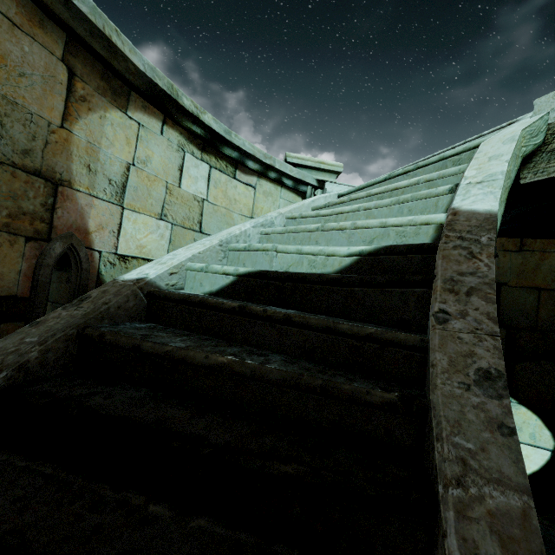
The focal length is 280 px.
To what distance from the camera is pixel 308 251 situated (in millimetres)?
2330

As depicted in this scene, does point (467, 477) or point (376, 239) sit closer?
point (467, 477)

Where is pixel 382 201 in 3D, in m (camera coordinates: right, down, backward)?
(0.98, -0.71, -2.59)

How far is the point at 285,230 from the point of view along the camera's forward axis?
9.89 feet

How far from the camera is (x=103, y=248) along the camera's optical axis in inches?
91.4

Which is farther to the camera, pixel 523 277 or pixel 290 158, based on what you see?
pixel 523 277

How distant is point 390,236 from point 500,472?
162 centimetres

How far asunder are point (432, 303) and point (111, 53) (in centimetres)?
288

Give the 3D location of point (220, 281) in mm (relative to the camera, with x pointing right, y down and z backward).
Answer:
(-477, 33, -2332)

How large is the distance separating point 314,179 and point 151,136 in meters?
2.43

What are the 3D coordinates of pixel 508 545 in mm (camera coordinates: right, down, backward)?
(684, 792, -821)

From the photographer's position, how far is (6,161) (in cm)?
168

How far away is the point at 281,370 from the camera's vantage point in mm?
1353

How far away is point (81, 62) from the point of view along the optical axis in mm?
2025

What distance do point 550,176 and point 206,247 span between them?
9.35 ft

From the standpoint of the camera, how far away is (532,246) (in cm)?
465

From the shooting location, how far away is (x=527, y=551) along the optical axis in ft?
2.66

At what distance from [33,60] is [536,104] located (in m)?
3.63

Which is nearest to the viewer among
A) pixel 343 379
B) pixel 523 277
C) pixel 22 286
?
pixel 343 379

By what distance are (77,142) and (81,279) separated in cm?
102

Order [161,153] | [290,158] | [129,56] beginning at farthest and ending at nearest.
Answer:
[290,158], [161,153], [129,56]

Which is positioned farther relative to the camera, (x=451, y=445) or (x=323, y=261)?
(x=323, y=261)

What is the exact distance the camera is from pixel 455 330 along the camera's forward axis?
1.27 meters
